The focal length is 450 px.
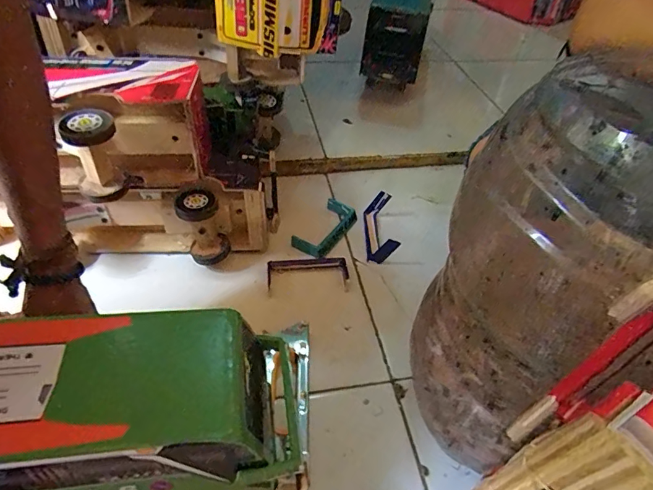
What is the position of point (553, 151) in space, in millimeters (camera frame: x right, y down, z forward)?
(125, -51, 247)

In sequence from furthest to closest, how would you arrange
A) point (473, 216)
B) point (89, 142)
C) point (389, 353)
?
point (389, 353), point (89, 142), point (473, 216)

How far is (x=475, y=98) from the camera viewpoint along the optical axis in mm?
979

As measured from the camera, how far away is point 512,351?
0.960ft

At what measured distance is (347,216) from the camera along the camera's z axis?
67.7 cm

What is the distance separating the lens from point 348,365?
1.685ft

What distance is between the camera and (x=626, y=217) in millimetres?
216

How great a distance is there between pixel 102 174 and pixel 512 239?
42.2 cm

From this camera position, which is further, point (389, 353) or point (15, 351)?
point (389, 353)

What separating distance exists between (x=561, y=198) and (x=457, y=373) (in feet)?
0.580

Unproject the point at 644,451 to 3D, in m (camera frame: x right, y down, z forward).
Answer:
(0.082, 0.053, 0.115)

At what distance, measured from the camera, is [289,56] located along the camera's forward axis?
0.519 meters

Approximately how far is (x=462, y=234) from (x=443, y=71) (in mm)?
879

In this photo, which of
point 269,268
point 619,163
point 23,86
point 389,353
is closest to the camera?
point 619,163

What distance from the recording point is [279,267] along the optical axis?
23.43 inches

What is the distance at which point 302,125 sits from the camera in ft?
2.721

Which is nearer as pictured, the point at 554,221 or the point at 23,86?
the point at 554,221

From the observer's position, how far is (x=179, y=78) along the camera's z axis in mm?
512

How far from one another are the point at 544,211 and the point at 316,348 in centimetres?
33.8

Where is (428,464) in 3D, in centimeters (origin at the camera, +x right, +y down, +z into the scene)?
(10.1, 21.8, 44.5)

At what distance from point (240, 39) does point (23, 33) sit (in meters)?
0.222

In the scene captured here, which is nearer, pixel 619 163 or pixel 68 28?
pixel 619 163

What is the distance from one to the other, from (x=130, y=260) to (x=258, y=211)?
19.1cm
